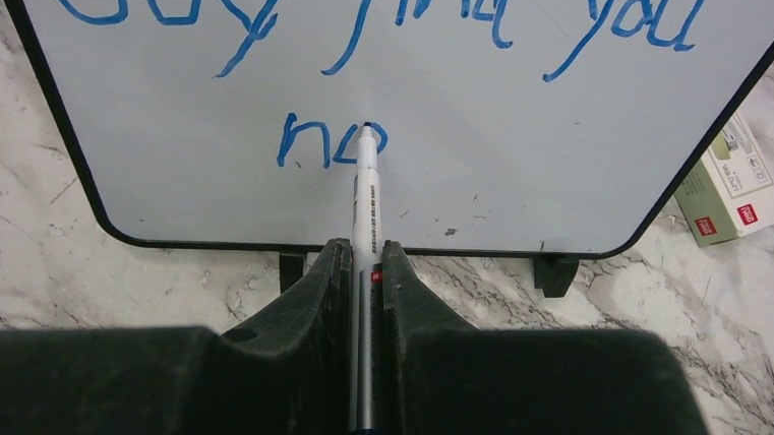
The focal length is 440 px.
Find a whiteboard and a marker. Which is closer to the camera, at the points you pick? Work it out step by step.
Whiteboard: pixel (542, 68), depth ≈ 18.2 cm
Marker: pixel (365, 298), depth ≈ 12.5 cm
Depths: 12.5 < 18.2
Closer: marker
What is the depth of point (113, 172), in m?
0.20
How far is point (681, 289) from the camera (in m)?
0.31
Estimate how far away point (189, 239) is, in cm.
23.3
